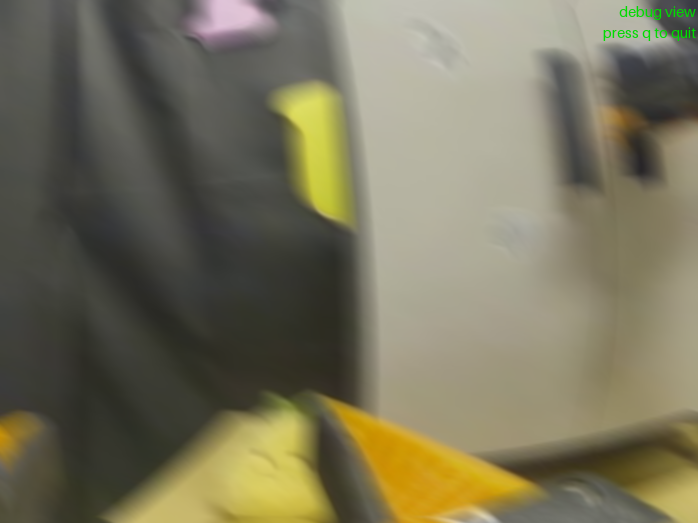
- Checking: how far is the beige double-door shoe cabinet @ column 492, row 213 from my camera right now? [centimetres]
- 54.7 centimeters
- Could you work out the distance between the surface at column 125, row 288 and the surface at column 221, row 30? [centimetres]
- 72.4 centimeters
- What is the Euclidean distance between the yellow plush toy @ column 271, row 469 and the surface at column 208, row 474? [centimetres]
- 22.5 centimeters
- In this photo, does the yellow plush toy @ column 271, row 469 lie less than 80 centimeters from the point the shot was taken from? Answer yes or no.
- yes
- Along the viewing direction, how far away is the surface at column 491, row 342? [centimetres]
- 56.9 centimeters
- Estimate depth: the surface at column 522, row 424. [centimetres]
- 57.9 centimeters
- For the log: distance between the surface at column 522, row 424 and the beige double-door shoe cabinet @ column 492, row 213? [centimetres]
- 27.8 centimeters
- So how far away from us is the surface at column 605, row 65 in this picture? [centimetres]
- 50.7 centimeters
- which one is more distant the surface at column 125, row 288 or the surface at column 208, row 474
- the surface at column 125, row 288
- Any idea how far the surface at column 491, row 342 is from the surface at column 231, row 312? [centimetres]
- 73.3 centimeters
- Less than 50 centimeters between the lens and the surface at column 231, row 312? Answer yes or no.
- no
